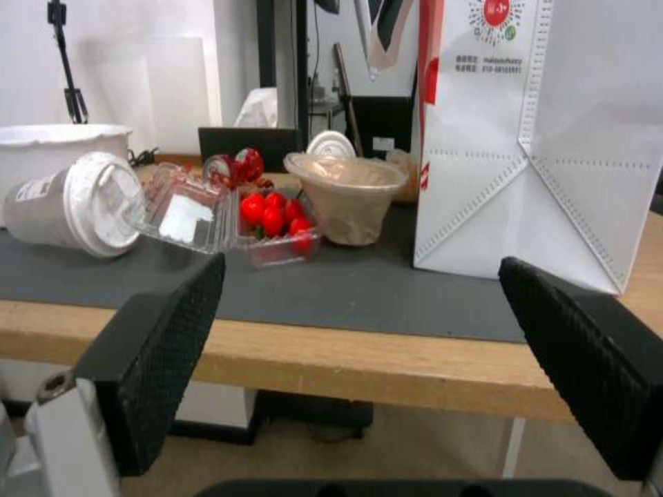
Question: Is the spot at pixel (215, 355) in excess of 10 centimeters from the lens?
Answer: Yep

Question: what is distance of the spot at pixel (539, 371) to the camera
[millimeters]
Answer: Approximately 211 millimeters.

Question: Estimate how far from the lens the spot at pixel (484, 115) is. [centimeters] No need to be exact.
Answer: Maybe 30 centimeters.

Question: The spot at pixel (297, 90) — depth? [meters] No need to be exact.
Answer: 1.35 meters, roughly.

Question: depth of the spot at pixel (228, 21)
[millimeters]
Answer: Roughly 840 millimeters from the viewpoint.

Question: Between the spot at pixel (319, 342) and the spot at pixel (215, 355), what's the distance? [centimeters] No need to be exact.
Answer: I get 7 centimeters.

